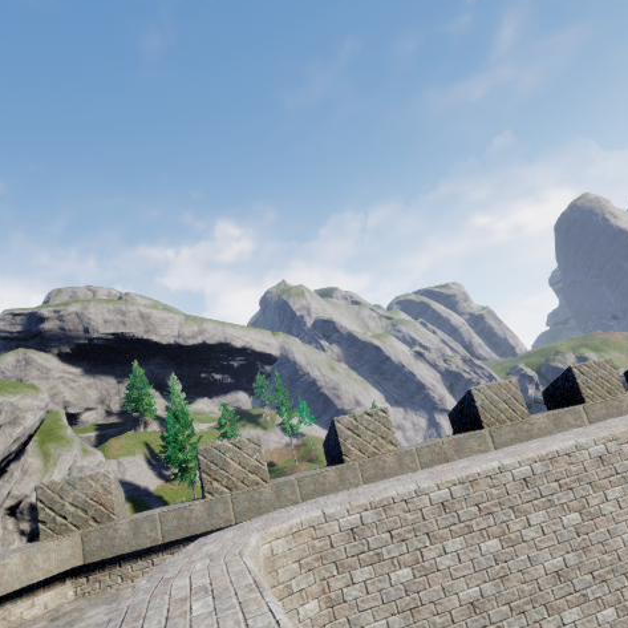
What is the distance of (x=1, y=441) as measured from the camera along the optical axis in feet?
119

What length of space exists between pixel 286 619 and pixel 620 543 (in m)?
5.18

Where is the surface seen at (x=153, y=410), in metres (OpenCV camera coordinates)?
(-29.52, 17.90, 73.96)

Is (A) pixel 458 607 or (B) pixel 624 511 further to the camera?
(B) pixel 624 511

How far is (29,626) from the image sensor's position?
575cm

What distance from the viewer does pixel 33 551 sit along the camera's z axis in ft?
20.5

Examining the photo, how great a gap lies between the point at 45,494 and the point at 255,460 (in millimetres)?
3981

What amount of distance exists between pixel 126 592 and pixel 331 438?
493 cm

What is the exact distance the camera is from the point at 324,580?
13.9 feet

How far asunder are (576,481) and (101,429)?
79601 mm

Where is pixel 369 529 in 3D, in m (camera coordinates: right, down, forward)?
(0.57, 2.33, 4.55)

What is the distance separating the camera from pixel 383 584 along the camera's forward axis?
4399 millimetres

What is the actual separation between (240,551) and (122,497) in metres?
6.42

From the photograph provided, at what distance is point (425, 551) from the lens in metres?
4.64

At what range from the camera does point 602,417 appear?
35.5ft

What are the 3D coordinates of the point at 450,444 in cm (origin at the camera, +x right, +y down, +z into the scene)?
(292, 289, 949)

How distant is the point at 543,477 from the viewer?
5.34 metres

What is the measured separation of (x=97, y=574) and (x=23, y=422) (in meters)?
41.6

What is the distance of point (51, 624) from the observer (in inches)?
221

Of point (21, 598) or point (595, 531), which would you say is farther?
point (21, 598)

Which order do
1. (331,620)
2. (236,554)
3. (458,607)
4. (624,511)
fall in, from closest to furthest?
(236,554) → (331,620) → (458,607) → (624,511)

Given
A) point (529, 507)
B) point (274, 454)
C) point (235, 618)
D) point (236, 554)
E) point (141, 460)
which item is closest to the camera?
point (235, 618)

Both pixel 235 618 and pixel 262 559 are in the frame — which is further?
pixel 262 559
